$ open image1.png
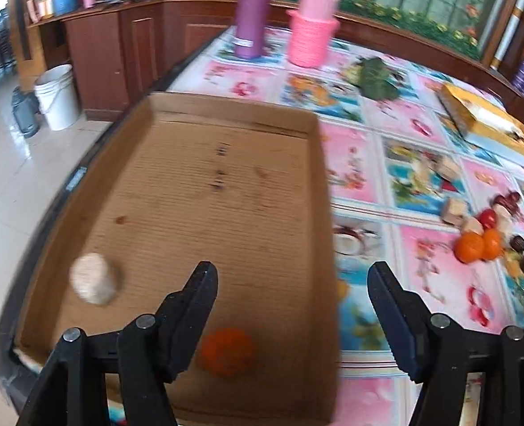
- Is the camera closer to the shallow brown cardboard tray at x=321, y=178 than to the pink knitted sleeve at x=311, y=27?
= Yes.
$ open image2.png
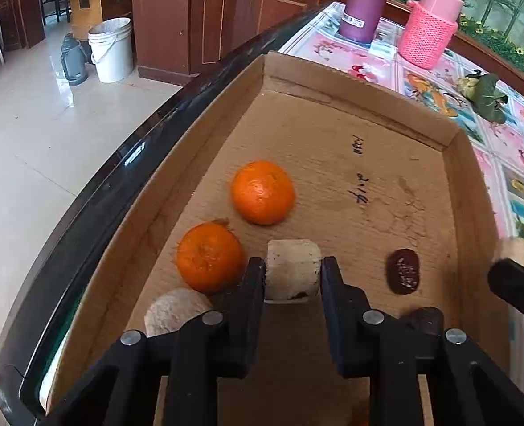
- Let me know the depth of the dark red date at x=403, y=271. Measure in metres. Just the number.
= 0.136
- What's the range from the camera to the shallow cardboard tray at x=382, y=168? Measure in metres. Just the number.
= 0.198
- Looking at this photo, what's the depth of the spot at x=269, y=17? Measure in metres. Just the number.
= 1.096
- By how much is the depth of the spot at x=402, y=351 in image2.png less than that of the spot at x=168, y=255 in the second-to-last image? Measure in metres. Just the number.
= 0.147
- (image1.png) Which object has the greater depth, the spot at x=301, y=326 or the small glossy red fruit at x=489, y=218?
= small glossy red fruit at x=489, y=218
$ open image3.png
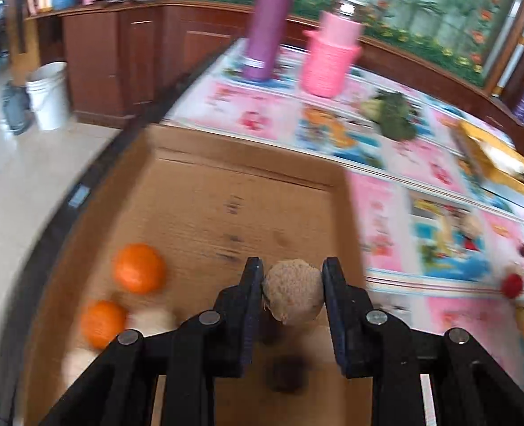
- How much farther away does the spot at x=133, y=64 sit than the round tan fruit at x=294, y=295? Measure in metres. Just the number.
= 1.062
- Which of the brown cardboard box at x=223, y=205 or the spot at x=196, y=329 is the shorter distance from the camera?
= spot at x=196, y=329
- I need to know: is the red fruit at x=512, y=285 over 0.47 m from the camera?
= No.
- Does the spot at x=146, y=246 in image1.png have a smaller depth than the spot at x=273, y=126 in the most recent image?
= Yes.
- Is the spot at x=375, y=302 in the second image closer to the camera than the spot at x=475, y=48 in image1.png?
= Yes.
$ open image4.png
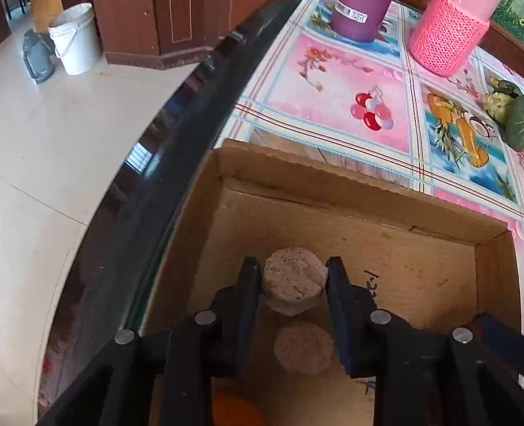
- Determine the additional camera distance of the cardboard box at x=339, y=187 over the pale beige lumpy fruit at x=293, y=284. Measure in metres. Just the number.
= 0.038
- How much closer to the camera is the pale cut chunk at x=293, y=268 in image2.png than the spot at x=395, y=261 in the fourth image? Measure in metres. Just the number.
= 0.038
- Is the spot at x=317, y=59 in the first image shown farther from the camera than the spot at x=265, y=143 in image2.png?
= Yes.
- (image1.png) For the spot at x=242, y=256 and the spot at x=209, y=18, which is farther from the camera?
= spot at x=209, y=18
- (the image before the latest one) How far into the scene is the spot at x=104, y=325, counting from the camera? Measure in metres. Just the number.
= 0.138
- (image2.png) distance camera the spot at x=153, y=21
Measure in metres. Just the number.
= 1.134
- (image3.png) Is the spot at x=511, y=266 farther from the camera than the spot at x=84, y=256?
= Yes.
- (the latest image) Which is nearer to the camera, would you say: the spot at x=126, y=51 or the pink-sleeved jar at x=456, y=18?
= pink-sleeved jar at x=456, y=18
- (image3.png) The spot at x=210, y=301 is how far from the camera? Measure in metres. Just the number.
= 0.187
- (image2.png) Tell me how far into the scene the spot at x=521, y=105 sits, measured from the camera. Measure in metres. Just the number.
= 0.361
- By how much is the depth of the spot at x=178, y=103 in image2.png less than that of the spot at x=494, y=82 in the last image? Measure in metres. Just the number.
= 0.056
